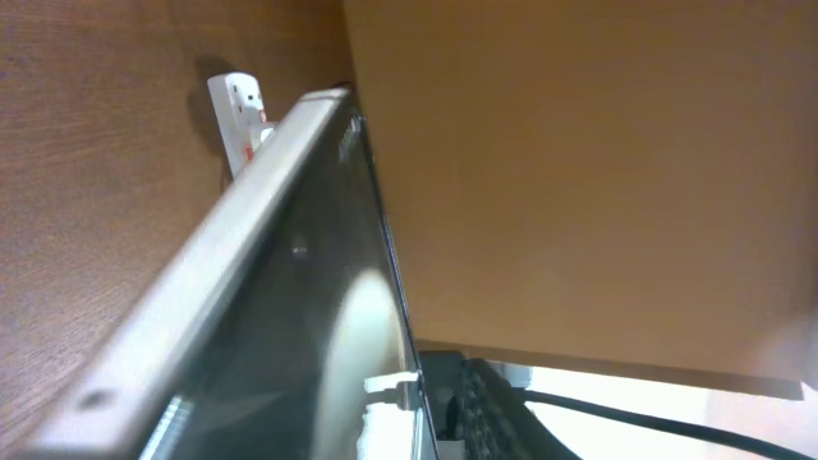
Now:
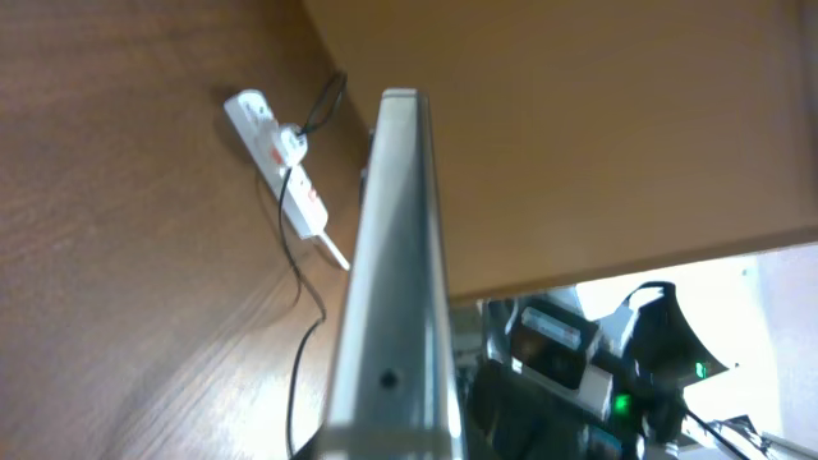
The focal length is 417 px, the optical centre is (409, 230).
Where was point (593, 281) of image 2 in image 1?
[549, 369]
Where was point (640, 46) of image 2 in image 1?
[667, 149]
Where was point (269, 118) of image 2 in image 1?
[256, 108]
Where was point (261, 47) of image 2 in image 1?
[275, 29]
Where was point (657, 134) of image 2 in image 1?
[658, 242]
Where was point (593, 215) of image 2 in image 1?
[571, 302]
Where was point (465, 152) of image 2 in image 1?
[460, 199]
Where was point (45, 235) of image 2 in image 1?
out of view
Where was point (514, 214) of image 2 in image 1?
[491, 276]
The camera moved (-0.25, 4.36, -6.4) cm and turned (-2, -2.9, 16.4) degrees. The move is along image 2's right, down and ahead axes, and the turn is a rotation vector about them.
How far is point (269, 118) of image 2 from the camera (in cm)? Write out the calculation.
Same point in image 1: (256, 108)
Lens distortion: small
Without the rotation = (256, 108) rotated by (2, 2.9, -16.4) degrees = (248, 140)
Shift in y = 140 - 118 = 22 px
Pixels from centre = 140 - 230 = -90 px
Depth = (focal length × move down - pixels from centre × move ahead) / shift = (417 × 4.36 - (-90) × (-6.4)) / 22 = (1818.12 - 576) / 22 = 1242.12 / 22 = 56.5 cm
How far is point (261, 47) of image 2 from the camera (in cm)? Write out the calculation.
Same point in image 1: (275, 29)
Lens distortion: small
Without the rotation = (275, 29) rotated by (2, 2.9, -16.4) degrees = (243, 58)
Shift in x = 243 - 261 = -18 px
Pixels from centre = 243 - 409 = -166 px
Depth = (focal length × move right - pixels from centre × move ahead) / shift = (417 × (-0.25) - (-166) × (-6.4)) / (-18) = (-104.25 - 1062.4) / (-18) = -1166.65 / (-18) = 64.8 cm
